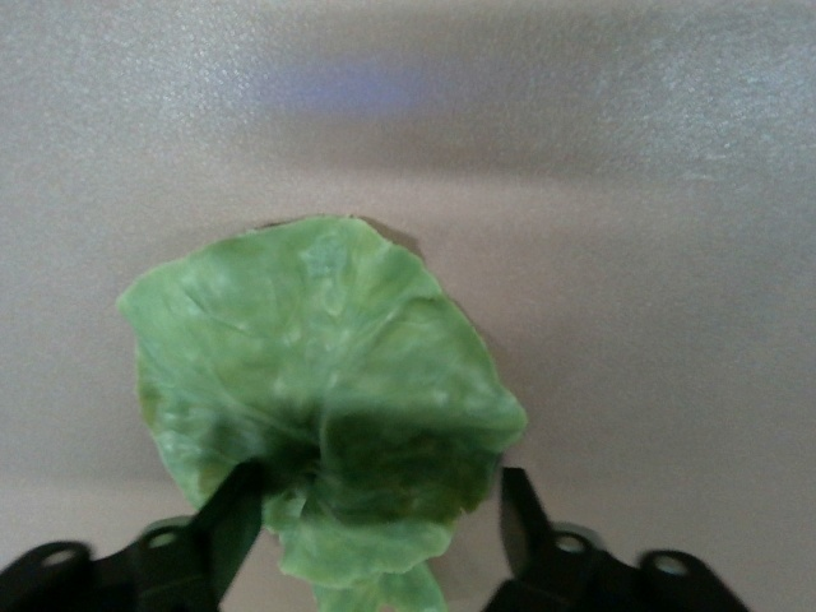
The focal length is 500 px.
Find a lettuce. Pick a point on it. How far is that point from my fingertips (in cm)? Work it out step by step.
Where the fingertips would meet: at (381, 498), depth ≈ 16.4 cm
Lettuce: at (319, 357), depth ≈ 13.3 cm
Ahead = object depth - fingertip depth = 13.3 - 16.4 = -3.1 cm
Right of the fingertips ≈ -1.5 cm
Down from the fingertips ≈ -5.0 cm
Straight-line distance = √(ahead² + right² + down²) = √((-3.1)² + (-1.5)² + (-5.0)²) = 6.1 cm
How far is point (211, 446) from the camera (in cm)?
14.6
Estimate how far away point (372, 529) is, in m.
0.145
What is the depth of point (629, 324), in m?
0.134
